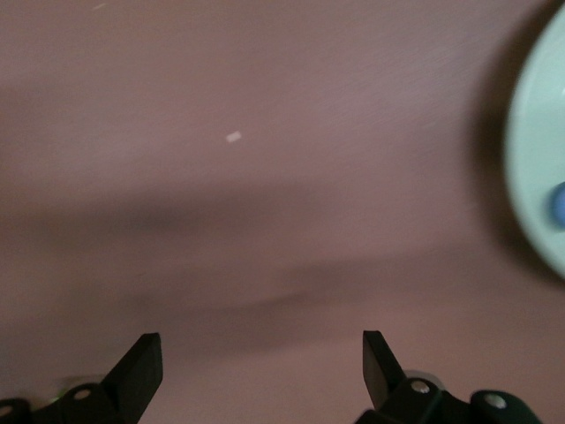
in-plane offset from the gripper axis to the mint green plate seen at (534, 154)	right 0.158 meters, up 0.090 meters
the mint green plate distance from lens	0.199 meters
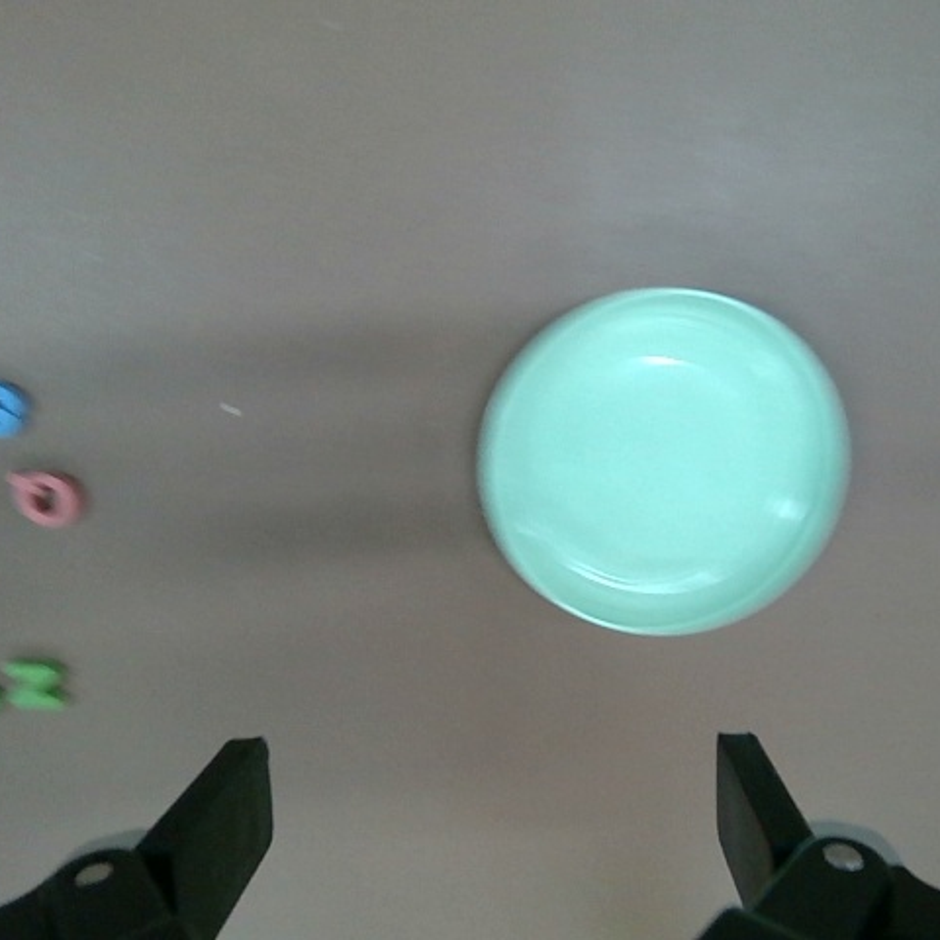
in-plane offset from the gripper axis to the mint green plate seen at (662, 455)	right 0.082 meters, up 0.038 meters
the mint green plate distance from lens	0.438 meters
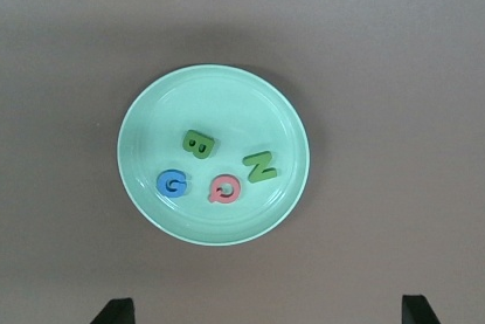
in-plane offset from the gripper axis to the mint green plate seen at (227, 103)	left 0.060 meters, up 0.061 meters
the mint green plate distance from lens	0.473 meters
